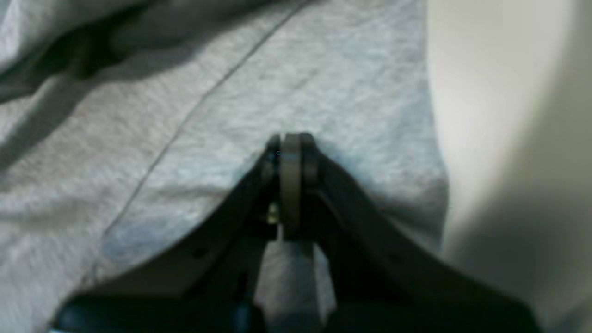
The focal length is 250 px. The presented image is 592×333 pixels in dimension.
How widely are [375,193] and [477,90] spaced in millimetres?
61

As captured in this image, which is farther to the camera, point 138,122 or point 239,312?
point 138,122

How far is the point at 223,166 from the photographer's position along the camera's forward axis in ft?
0.356

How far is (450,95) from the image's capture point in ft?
0.351

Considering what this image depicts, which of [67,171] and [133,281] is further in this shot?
[67,171]

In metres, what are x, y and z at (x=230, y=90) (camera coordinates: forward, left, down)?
(0.109, 0.029, -0.033)

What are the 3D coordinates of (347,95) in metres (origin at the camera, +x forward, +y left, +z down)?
(0.109, -0.022, -0.030)

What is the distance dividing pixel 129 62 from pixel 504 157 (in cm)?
16.6

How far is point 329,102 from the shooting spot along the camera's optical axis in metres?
0.109

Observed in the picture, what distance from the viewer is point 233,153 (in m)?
0.109

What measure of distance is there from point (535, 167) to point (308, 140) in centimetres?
9.7

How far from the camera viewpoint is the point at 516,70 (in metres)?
0.106

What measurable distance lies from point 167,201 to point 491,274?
0.143 metres

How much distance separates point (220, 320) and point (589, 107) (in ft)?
0.529

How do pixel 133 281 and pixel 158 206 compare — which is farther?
pixel 158 206

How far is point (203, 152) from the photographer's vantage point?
109 millimetres

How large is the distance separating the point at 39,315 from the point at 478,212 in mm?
196

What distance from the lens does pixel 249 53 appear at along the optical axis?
10.9cm

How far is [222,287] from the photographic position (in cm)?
6.1

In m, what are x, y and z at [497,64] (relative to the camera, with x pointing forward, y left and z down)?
(0.106, -0.085, -0.043)

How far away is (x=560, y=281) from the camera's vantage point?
0.108 meters
